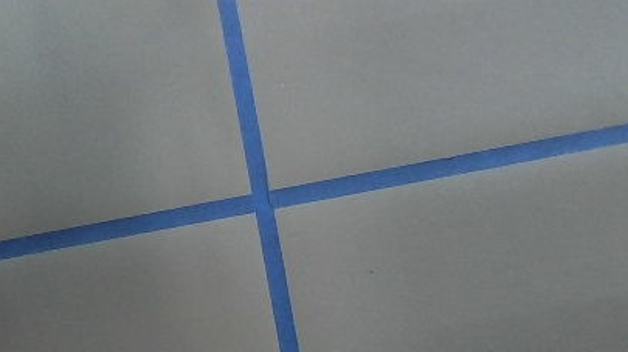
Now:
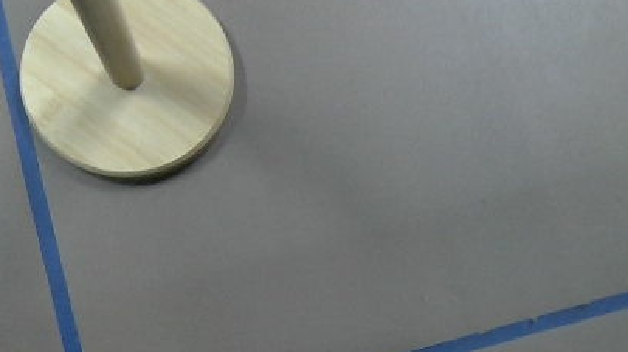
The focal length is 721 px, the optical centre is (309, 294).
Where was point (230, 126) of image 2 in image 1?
out of view
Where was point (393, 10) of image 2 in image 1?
out of view
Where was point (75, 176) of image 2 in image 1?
out of view
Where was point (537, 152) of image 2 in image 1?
out of view
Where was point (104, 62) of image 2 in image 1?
out of view
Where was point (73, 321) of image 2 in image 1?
[246, 63]
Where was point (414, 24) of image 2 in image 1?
out of view
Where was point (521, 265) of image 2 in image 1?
out of view
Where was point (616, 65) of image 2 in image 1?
out of view
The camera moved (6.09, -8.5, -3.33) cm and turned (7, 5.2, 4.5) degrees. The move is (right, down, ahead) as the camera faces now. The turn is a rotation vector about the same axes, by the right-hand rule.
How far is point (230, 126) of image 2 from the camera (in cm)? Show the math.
In image 1: out of view, so can't triangulate
Estimated depth ≈ 43.6 cm
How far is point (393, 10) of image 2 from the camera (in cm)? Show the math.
In image 1: out of view, so can't triangulate
Estimated depth ≈ 45.2 cm
